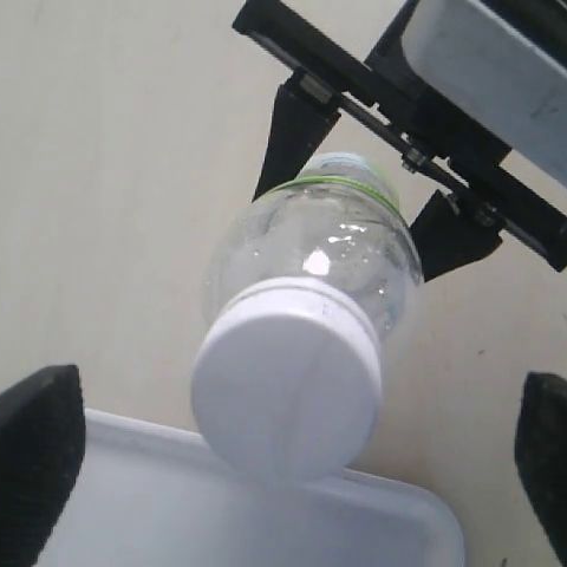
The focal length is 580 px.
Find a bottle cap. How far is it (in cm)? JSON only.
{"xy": [286, 384], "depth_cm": 12.4}
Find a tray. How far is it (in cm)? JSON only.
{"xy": [155, 502], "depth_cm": 33.3}
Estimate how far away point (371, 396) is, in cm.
12.3
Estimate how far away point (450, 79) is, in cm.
16.1
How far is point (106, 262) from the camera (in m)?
0.362
